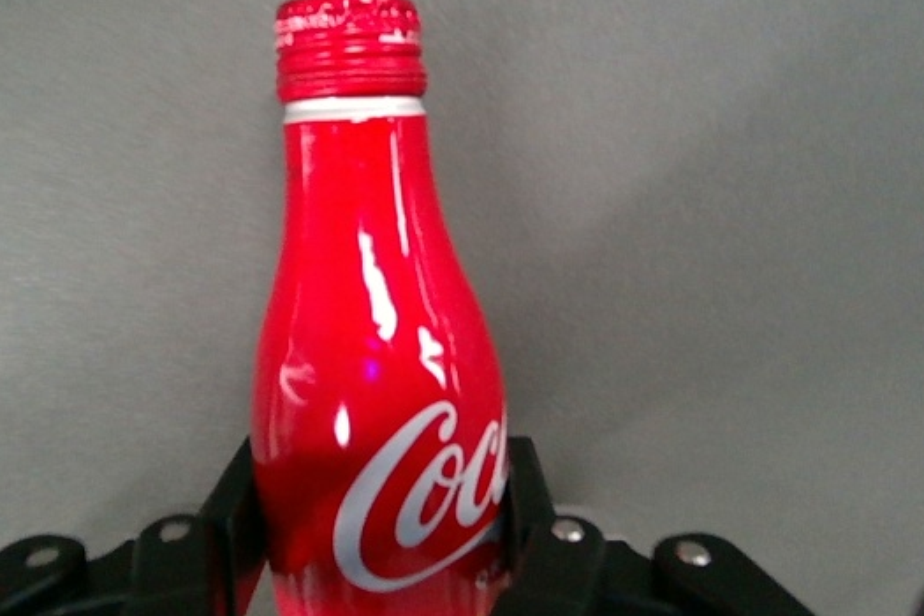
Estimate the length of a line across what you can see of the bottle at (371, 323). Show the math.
Physical span ~ 4.1 cm
Edge pixels: (264, 323), (484, 323)
Span in pixels = 484 - 264 = 220 px
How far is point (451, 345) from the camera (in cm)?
11.9
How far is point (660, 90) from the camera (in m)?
0.165
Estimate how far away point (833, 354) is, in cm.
17.7
